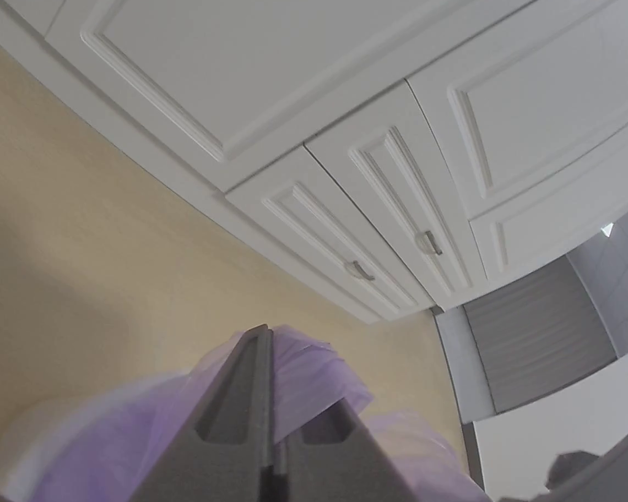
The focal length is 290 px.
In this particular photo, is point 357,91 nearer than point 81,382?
No

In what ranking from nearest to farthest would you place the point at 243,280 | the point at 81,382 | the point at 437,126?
the point at 81,382, the point at 437,126, the point at 243,280

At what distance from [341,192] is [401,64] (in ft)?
0.807

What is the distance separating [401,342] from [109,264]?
4.393 ft

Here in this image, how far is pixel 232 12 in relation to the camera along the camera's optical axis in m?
0.258

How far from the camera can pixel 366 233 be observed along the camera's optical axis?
0.621 meters

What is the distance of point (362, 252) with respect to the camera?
681 mm

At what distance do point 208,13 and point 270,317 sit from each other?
0.572 m

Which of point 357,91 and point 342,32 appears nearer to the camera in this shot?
point 342,32

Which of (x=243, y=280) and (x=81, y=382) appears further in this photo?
(x=243, y=280)

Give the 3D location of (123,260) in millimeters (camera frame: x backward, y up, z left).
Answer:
(-368, -24, 277)

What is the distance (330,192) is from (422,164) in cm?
17.1

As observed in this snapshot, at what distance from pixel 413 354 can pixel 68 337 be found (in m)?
1.552

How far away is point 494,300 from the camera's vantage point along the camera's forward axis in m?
5.962

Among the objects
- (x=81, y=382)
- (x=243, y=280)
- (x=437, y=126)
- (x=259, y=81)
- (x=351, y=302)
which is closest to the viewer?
(x=81, y=382)

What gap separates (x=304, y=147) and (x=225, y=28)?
0.706 ft

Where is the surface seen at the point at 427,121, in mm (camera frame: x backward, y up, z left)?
(-412, 196, -187)

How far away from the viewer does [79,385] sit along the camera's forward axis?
259mm

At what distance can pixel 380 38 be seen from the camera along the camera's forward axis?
30.2cm

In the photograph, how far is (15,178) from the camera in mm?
241

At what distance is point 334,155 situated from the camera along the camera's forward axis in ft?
1.471

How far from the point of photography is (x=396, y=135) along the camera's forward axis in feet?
1.391

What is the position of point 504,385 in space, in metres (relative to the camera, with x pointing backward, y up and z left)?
(-5.092, -2.784, -3.778)
